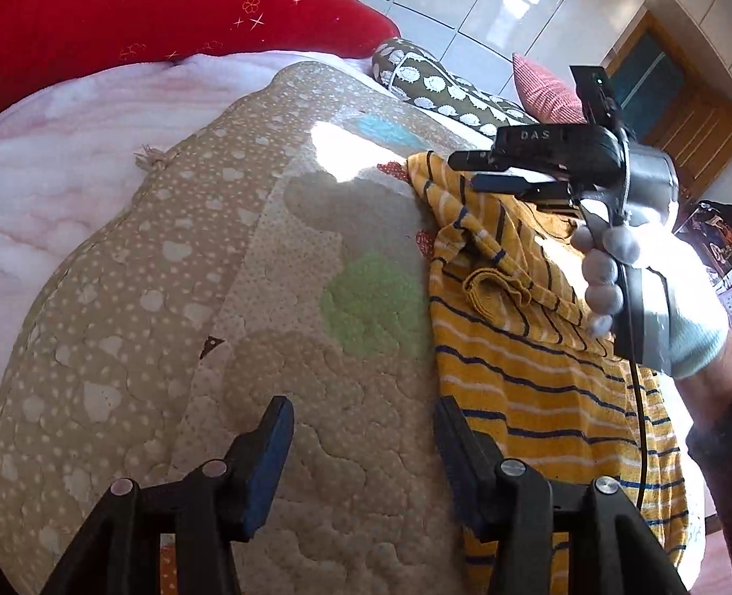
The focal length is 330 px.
Point to the yellow sweater. Answer "absent" if you can't see it.
(554, 385)
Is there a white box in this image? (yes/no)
No
camera to the tan quilt at (162, 289) distance pls
Answer "absent" if you can't see it.
5.8 in
